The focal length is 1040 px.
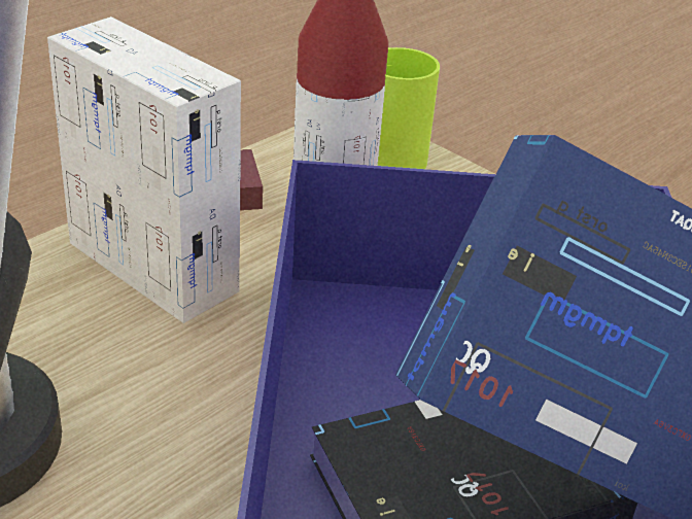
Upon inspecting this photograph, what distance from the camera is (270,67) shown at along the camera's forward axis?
9.075 feet

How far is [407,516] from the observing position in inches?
25.98

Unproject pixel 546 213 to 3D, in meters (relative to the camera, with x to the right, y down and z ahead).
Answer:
(0.113, -0.026, 0.592)

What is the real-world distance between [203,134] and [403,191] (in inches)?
6.90

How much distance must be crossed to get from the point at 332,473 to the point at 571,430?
173mm

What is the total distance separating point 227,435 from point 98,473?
0.095m

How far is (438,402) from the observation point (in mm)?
594

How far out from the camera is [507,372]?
59.9 cm

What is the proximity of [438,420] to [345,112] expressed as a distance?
0.280 meters

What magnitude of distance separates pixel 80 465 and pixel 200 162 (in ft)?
0.775

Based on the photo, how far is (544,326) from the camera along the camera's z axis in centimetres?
60.0

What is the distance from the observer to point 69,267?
35.41 inches

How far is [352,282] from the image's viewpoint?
901 mm

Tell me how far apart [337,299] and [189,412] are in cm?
17.8

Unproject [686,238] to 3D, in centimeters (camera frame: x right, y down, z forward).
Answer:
(19.7, -1.2, 60.9)

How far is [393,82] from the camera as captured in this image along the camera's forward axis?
3.267 ft

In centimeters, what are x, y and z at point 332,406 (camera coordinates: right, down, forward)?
(-1.0, 10.9, 77.7)

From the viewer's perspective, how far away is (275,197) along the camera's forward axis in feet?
3.321
